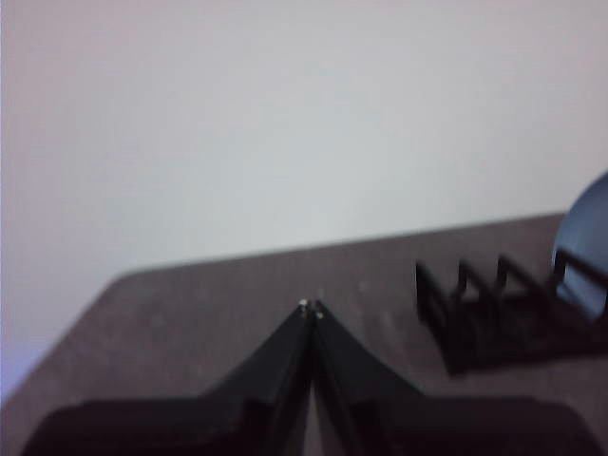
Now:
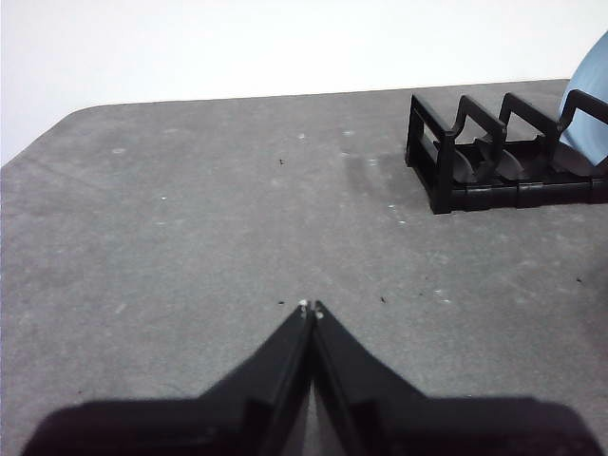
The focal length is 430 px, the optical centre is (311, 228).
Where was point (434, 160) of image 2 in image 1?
[442, 323]
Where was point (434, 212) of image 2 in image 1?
[450, 373]
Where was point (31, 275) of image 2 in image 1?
out of view
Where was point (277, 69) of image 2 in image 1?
[295, 227]
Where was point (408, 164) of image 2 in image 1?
[420, 322]
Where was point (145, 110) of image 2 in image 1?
[179, 272]
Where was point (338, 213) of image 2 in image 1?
hidden
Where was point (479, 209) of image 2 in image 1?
[491, 369]
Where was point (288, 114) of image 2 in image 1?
[307, 268]
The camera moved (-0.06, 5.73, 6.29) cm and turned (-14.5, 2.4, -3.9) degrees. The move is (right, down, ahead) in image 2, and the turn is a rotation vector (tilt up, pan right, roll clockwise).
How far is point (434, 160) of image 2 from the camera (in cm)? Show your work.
Match in image 1: (442, 323)
Lens distortion: small
With the camera's turn undone = (442, 323) rotated by (14.5, -2.4, 3.9) degrees = (417, 220)
Parallax in y = 220 - 160 = 60 px
Pixels from centre = 220 - 228 = -8 px
Depth = (focal length · move down - pixels from centre · move ahead) / parallax = (430 · 5.73 - (-8) · 6.29) / 60 = (2463.9 - (-50.32)) / 60 = 2514.22 / 60 = 41.9 cm
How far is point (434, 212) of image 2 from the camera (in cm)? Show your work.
Match in image 1: (450, 373)
Lens distortion: small
With the camera's turn undone = (450, 373) rotated by (14.5, -2.4, 3.9) degrees = (418, 266)
Parallax in y = 266 - 212 = 54 px
Pixels from centre = 266 - 228 = 38 px
Depth = (focal length · move down - pixels from centre · move ahead) / parallax = (430 · 5.73 - 38 · 6.29) / 54 = (2463.9 - 239.02) / 54 = 2224.88 / 54 = 41.2 cm
